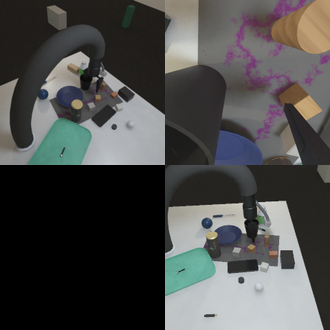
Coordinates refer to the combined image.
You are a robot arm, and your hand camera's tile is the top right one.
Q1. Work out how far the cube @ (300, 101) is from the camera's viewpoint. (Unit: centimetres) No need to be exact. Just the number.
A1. 10

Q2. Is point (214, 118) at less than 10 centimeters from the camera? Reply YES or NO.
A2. YES

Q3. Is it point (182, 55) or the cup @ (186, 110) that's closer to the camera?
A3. cup @ (186, 110)

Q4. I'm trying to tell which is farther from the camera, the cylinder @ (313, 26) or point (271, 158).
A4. point (271, 158)

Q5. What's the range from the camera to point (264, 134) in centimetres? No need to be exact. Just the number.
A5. 17

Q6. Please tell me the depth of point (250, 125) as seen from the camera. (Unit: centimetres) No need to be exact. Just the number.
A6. 16

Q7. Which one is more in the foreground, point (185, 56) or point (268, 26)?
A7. point (268, 26)

